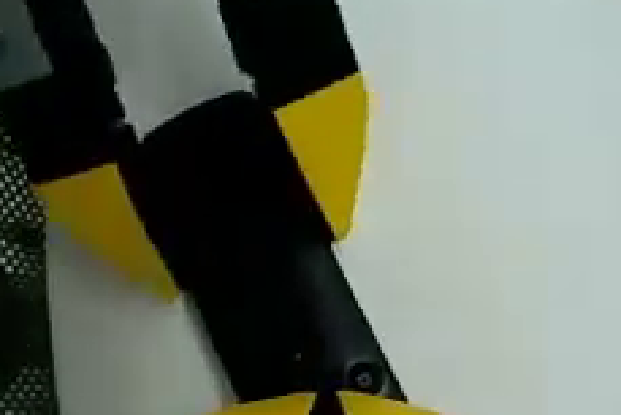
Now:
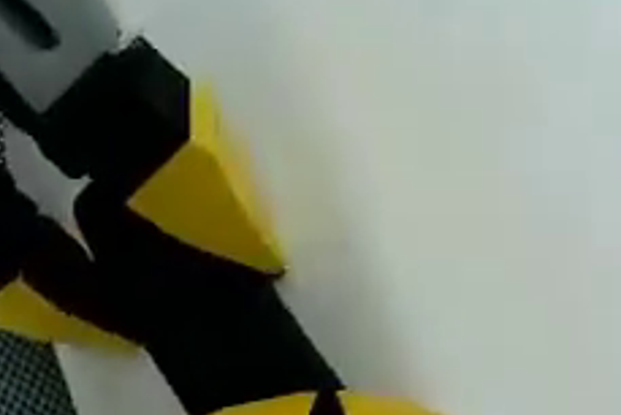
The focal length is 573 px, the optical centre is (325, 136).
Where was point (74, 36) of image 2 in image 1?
out of view
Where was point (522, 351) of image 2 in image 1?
[542, 348]
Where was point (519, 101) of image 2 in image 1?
[565, 145]
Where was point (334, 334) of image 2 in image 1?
[376, 311]
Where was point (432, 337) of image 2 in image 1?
[467, 325]
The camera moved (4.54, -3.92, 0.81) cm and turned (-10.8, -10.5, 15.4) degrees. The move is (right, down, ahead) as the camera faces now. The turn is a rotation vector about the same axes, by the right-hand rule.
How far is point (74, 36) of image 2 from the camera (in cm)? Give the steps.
Match in image 1: out of view, so can't triangulate
Depth by eye ≈ 8.8 cm
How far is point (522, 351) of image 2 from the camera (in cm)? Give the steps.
Match in image 1: (542, 348)
Lens distortion: too large to triangulate
Depth by eye ≈ 12.1 cm
